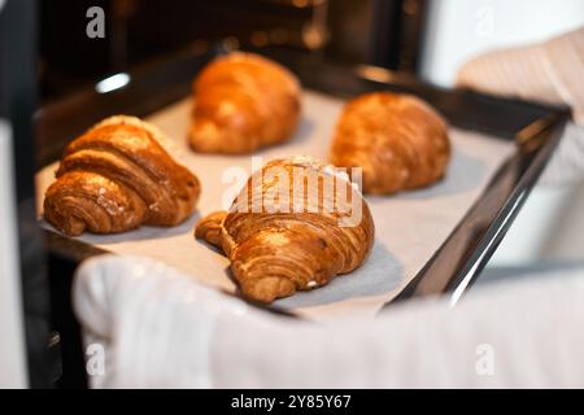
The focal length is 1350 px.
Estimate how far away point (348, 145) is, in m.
0.986
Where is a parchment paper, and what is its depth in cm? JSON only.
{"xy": [391, 215], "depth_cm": 94.8}
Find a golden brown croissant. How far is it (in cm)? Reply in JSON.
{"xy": [291, 228], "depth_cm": 81.4}
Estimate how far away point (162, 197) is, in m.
0.884
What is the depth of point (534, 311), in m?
0.660
